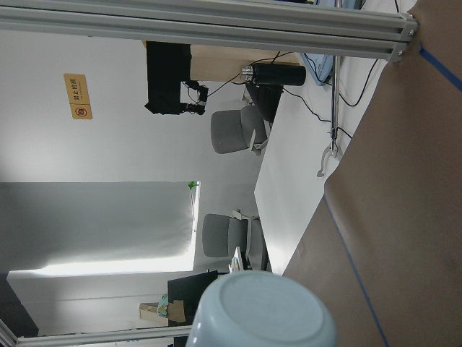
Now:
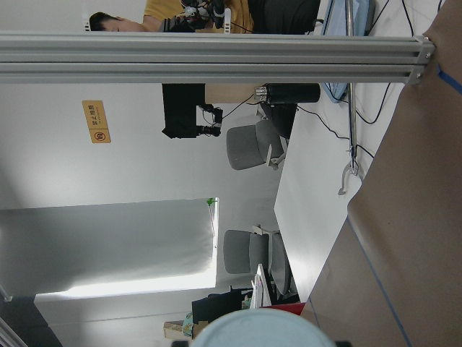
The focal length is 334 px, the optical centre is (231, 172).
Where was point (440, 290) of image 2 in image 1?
[406, 262]
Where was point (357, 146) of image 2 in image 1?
[338, 128]
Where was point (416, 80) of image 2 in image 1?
[398, 57]
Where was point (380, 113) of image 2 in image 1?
[362, 96]
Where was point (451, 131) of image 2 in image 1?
[427, 108]
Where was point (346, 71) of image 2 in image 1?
[330, 43]
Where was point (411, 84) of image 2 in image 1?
[392, 62]
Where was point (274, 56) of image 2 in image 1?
[260, 21]
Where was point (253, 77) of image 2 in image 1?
[237, 42]
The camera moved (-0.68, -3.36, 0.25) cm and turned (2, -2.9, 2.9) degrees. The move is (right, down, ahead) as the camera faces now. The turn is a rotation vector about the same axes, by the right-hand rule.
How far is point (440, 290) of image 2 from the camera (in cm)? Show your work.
Same point in image 1: (406, 262)
Lens distortion: small
With the camera's turn undone = (406, 262) rotated by (-2, 2.9, -2.9) degrees = (435, 268)
Shift in y = 268 - 290 = -22 px
Pixels from centre = 268 - 172 = 96 px
Depth = (focal length * move down - pixels from centre * move ahead) / shift = (334 * (-3.36) - 96 * 0.25) / (-22) = (-1122.24 - 24) / (-22) = -1146.24 / (-22) = 52.1 cm
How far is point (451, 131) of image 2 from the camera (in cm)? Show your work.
Same point in image 1: (427, 108)
Lens distortion: small
With the camera's turn undone = (427, 108) rotated by (-2, 2.9, -2.9) degrees = (446, 108)
Shift in y = 108 - 131 = -23 px
Pixels from centre = 108 - 172 = -64 px
Depth = (focal length * move down - pixels from centre * move ahead) / shift = (334 * (-3.36) - (-64) * 0.25) / (-23) = (-1122.24 - (-16)) / (-23) = -1106.24 / (-23) = 48.1 cm
